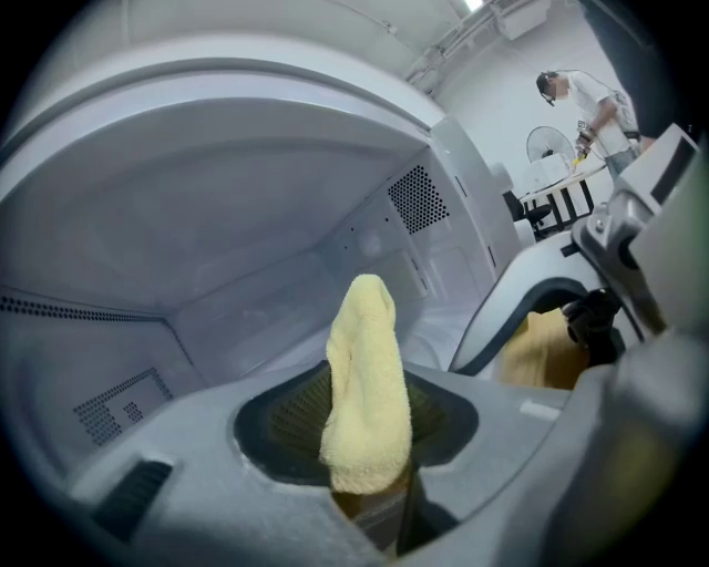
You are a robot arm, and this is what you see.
**Would the surface at (x=374, y=342) be farther from the viewpoint than the surface at (x=233, y=319)? Reply YES or NO.**
NO.

**Depth estimate for the surface at (x=317, y=434), please. [centimeters]**
8.2 centimetres.

**What depth would a depth sensor at the camera report for the surface at (x=494, y=274)? [centimeters]**
13.1 centimetres.

